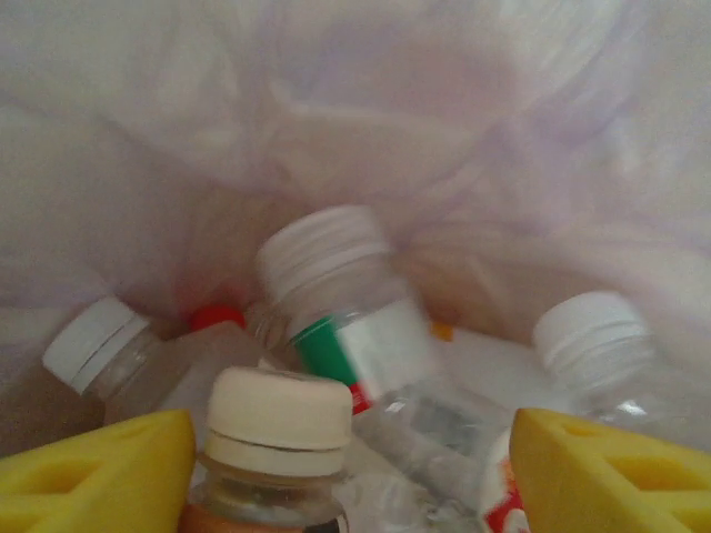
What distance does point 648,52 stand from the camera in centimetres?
8.9

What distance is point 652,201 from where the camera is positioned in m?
0.108

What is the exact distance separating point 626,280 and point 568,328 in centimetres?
2.3

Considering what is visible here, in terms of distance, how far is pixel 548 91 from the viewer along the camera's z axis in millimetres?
98

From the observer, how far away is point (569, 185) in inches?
4.60

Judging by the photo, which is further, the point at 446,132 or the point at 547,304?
the point at 547,304

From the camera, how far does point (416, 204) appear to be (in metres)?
0.140

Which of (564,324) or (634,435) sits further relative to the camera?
(564,324)

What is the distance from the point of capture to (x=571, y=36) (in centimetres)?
8.7

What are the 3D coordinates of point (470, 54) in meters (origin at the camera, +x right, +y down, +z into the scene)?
(0.026, -0.046, 0.093)

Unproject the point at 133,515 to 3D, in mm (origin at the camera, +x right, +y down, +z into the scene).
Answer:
(-34, 39, 68)

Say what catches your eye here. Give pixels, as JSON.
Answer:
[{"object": "clear green-and-white labelled bottle", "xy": [350, 333]}, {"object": "cream cap", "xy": [278, 428]}]

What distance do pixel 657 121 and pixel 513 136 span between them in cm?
3.1

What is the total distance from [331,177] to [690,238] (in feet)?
0.314

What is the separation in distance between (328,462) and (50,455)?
4.6 cm

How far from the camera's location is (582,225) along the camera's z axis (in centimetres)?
12.4

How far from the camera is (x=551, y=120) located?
0.104 metres

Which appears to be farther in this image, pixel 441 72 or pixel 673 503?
pixel 441 72
